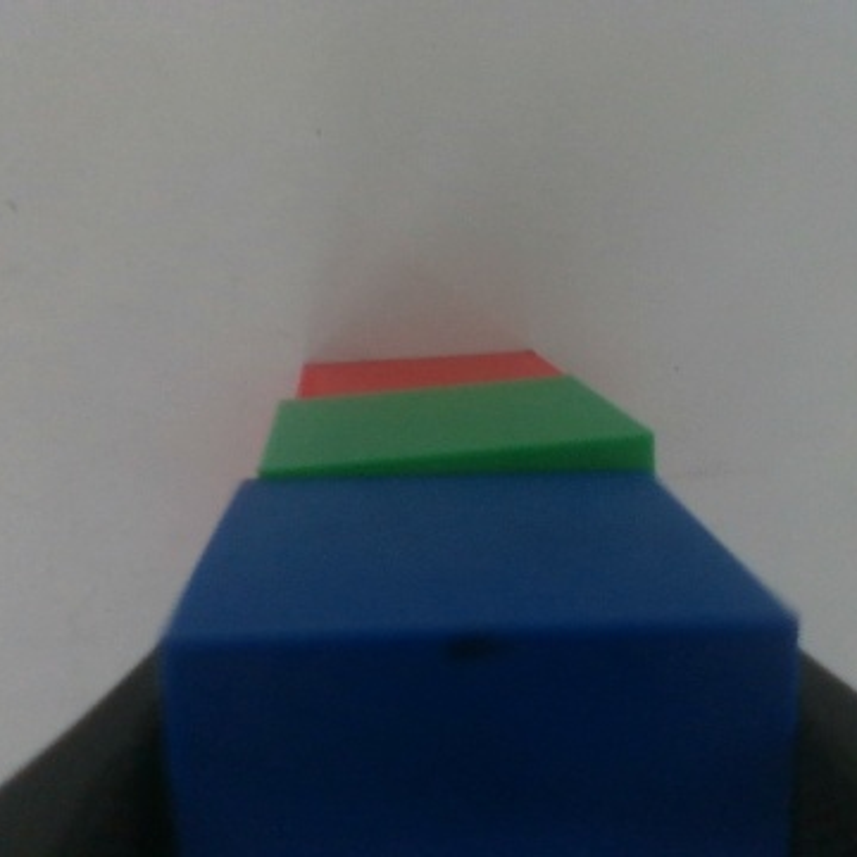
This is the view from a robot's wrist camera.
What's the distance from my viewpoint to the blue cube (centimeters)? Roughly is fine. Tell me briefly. Somewhere near 10 cm.
